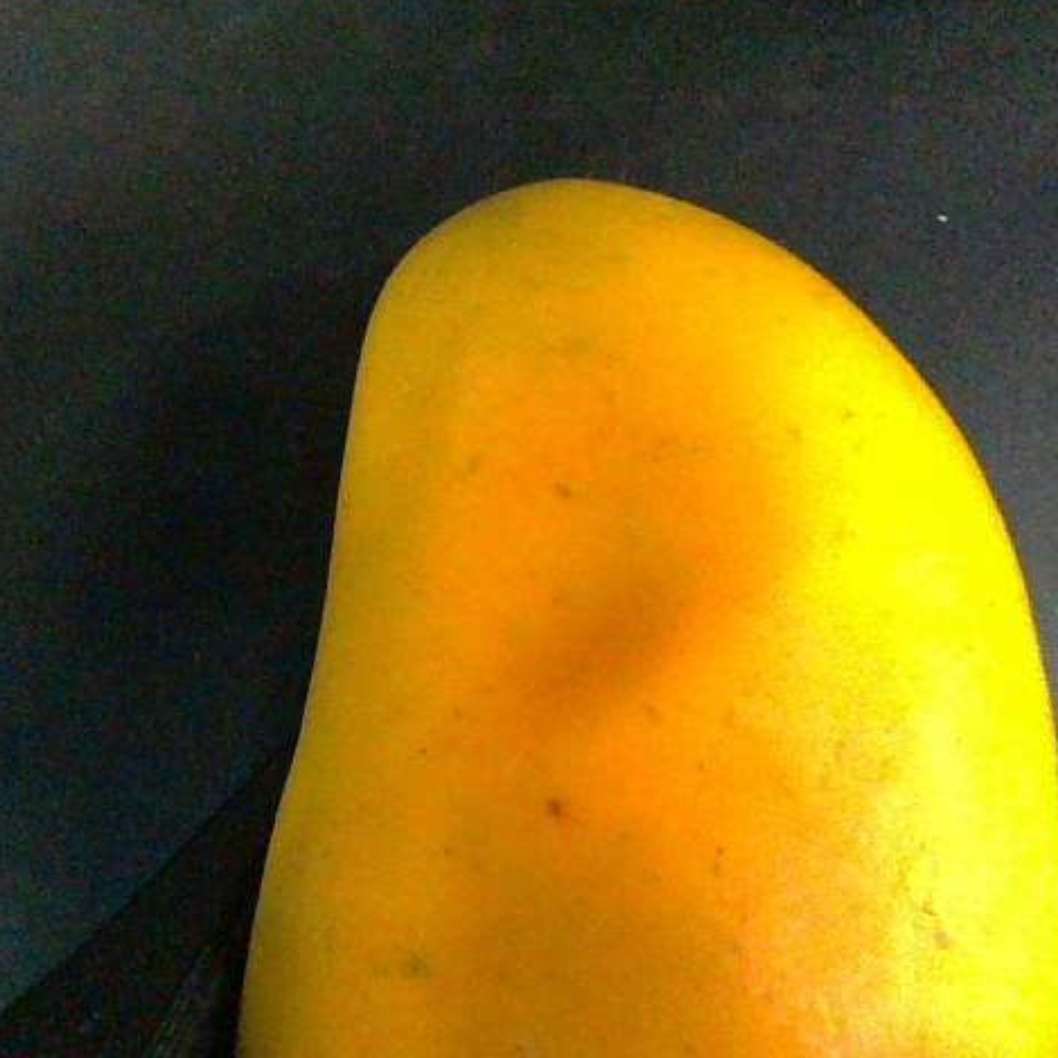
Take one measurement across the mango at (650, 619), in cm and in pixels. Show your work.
Actual span ≈ 5.4 cm
Endpoints: (323, 619), (1032, 619)
Apparent span = 1032 − 323 = 709 px
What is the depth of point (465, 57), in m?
0.12
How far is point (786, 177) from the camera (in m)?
0.11
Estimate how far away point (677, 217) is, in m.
0.07
